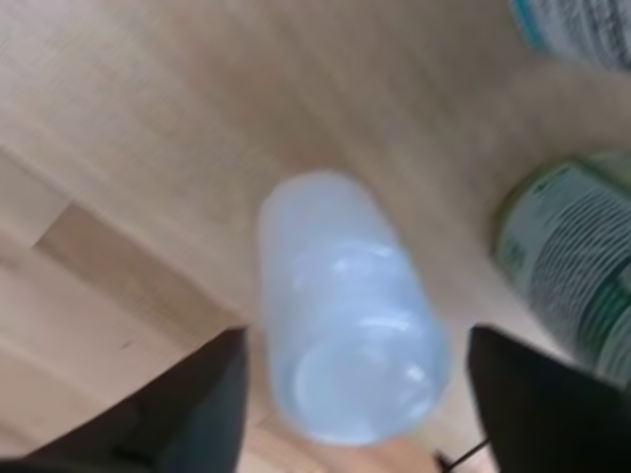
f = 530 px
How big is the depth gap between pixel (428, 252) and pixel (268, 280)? 1.5 inches.
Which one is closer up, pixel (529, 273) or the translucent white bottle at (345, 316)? The translucent white bottle at (345, 316).
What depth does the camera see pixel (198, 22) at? 4.5 inches.
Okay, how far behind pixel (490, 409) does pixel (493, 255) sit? 2.4 inches.
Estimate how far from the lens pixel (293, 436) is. 9.3 inches.
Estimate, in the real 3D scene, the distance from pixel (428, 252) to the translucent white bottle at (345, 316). 2.5 inches.
